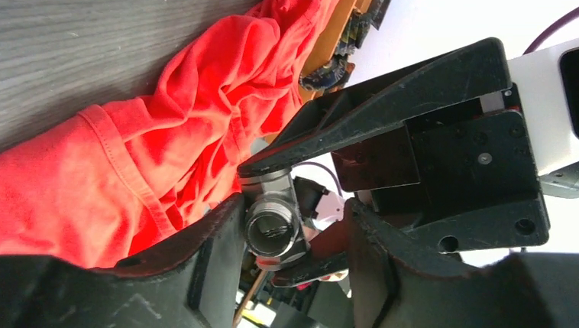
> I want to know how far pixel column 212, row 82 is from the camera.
I'd say 24.2 cm.
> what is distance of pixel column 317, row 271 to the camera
14.0 cm from the camera.
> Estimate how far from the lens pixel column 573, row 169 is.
Close to 18.6 cm.
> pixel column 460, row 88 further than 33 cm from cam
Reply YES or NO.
NO
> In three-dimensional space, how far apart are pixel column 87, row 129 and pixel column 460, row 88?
I'd say 17.3 cm.
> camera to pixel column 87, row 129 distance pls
About 16.1 cm from the camera.
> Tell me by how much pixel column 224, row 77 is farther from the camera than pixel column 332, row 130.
I'd say 10.1 cm.
